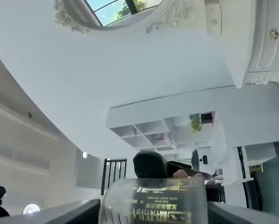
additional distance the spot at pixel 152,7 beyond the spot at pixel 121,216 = 60.3 centimetres.
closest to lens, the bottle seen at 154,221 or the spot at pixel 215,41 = The bottle seen at 154,221.
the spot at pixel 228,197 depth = 171.0 centimetres.
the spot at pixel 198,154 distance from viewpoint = 217.0 centimetres.
